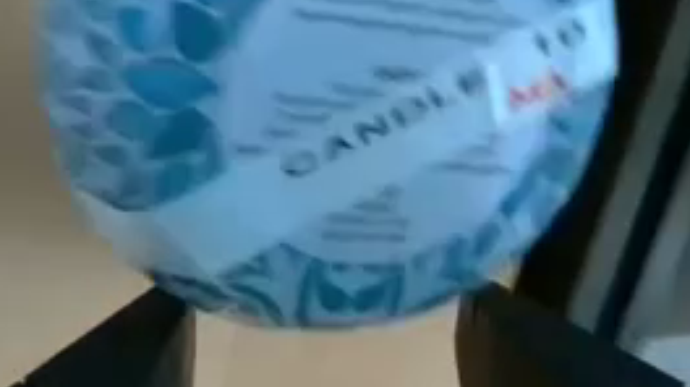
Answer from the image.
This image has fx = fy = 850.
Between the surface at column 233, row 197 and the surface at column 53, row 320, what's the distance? My estimate is 0.053 meters.
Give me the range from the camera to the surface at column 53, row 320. That's 0.122 meters.
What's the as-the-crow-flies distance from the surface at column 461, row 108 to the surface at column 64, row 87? 0.040 meters
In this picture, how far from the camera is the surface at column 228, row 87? About 0.079 meters from the camera.
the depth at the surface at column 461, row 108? About 0.087 meters.
